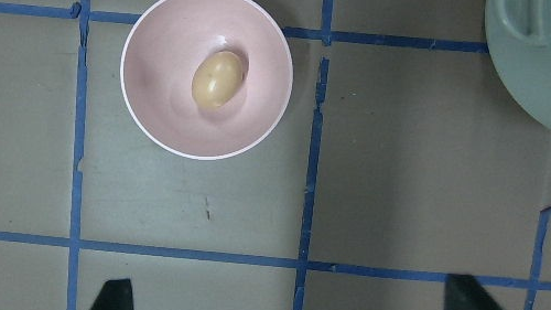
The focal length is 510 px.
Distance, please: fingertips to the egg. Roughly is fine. 32 cm
